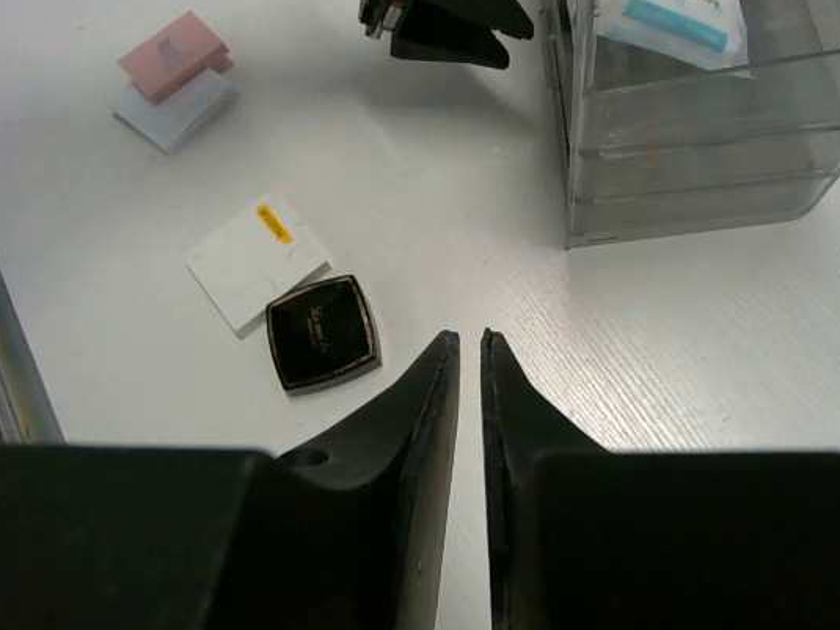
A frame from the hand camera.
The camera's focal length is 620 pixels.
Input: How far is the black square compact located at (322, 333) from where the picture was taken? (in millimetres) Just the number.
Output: 392
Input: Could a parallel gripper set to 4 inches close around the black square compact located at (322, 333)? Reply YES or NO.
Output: YES.
